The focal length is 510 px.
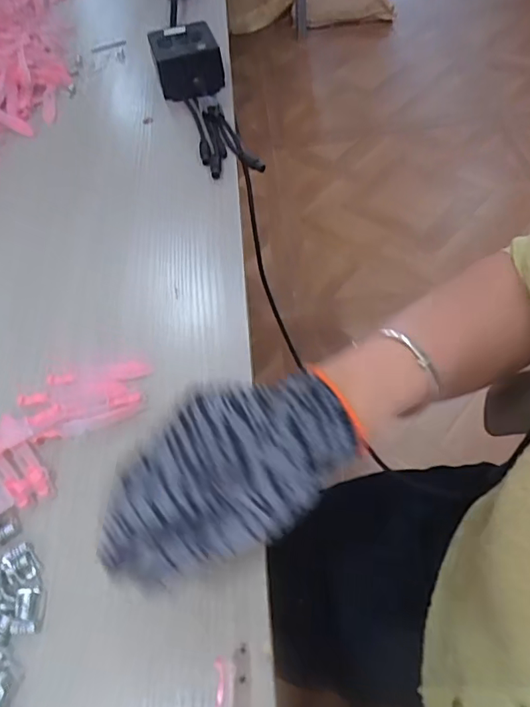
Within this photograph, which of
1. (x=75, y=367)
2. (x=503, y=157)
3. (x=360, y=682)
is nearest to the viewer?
(x=75, y=367)

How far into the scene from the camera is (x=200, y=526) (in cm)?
23.9

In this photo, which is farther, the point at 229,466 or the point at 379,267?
the point at 379,267

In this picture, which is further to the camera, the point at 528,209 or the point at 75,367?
the point at 528,209

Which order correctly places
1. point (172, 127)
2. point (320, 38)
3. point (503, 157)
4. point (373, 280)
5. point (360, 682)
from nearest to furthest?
point (360, 682) < point (172, 127) < point (373, 280) < point (503, 157) < point (320, 38)

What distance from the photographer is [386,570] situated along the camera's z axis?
1.661 ft

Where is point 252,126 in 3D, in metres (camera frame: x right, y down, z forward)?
(-0.043, -0.790, 1.788)

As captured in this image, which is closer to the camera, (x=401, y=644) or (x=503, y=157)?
(x=401, y=644)

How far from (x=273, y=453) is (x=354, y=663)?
35.7cm

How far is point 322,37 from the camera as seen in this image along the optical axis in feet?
6.964

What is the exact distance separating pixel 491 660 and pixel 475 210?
4.634 ft

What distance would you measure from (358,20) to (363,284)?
1.506 m

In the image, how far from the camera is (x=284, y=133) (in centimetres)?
176.6

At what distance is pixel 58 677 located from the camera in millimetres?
280

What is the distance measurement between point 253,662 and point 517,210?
1494mm

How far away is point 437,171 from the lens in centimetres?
155.1

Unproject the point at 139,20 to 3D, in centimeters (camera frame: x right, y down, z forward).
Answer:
(-23.3, -61.5, 95.0)

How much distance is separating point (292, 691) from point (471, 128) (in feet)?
5.446

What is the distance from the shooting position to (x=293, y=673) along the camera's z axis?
0.489 m

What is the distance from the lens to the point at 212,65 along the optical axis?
1.869ft

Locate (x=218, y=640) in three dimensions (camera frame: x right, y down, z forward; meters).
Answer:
(-0.025, 0.156, 0.280)

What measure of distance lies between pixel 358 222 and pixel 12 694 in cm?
137.6

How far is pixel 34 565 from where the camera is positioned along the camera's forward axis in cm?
30.8
